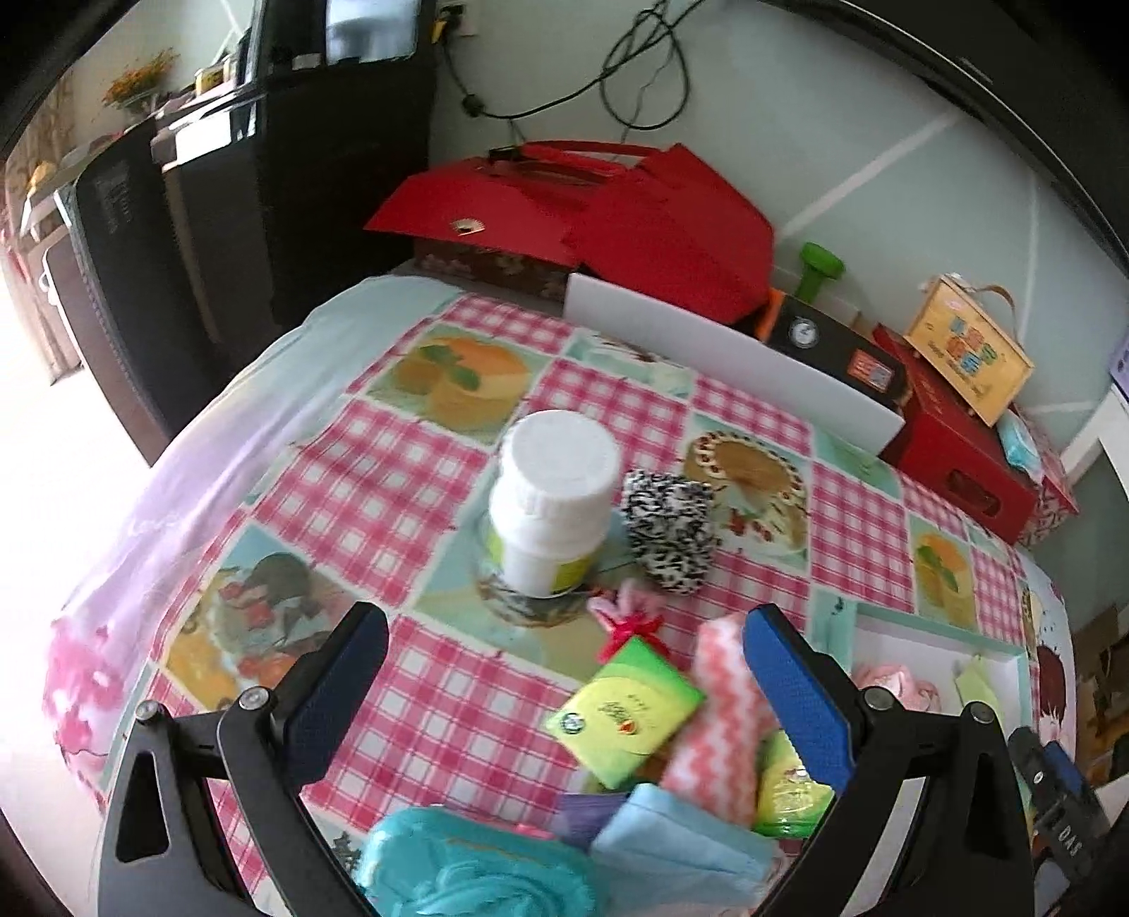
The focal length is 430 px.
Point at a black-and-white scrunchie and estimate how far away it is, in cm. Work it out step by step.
Position in the image: (671, 530)
Edge pixels: (626, 535), (716, 527)
Size in the image = √((716 - 626)² + (535 - 527)²) = 90 px
Real size ≈ 5.5 cm
Distance from the camera = focal length × real size / size in the image = 430 × 5.5 / 90 = 26.3 cm
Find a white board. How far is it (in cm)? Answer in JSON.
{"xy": [727, 360], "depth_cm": 41.1}
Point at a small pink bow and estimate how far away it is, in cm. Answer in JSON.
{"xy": [625, 618], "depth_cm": 22.1}
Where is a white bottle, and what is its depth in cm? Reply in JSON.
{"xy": [551, 501], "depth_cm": 16.7}
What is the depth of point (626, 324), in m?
0.43
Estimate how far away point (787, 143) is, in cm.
42.1
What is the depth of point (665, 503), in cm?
25.4
